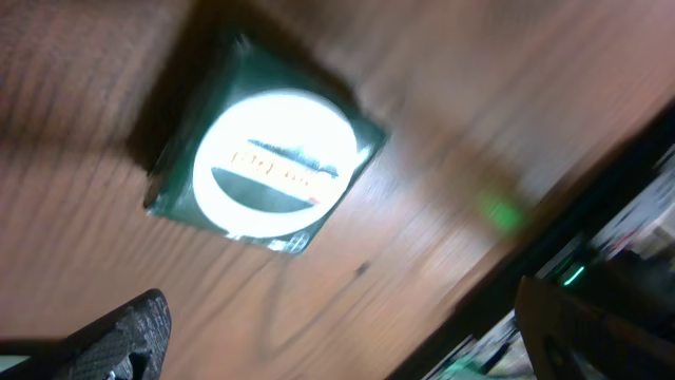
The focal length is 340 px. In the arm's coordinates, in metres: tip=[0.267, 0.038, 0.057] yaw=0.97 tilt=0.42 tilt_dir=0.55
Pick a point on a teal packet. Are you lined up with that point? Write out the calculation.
Teal packet: pixel (272, 147)
Going straight down, the gripper lands at: (290, 219)
Error right in the picture ≈ -0.003 m
Error up in the picture ≈ 0.032 m
Picture right, in the arm's axes = (cos(yaw), sin(yaw)) = (cos(0.97), sin(0.97)) = (0.565, 0.825)
Picture up, in the arm's axes = (-sin(yaw), cos(yaw)) = (-0.825, 0.565)
Move = error right * picture right + error up * picture up = -0.003 * (0.565, 0.825) + 0.032 * (-0.825, 0.565) = (-0.028, 0.016) m
New position = tip + move = (0.267, 0.038) + (-0.028, 0.016) = (0.239, 0.054) m
Distance to move = sqrt((-0.028)^2 + 0.016^2) = 0.032 m
Lined up (within 0.02 m)? 0.032 >= 0.02, so no
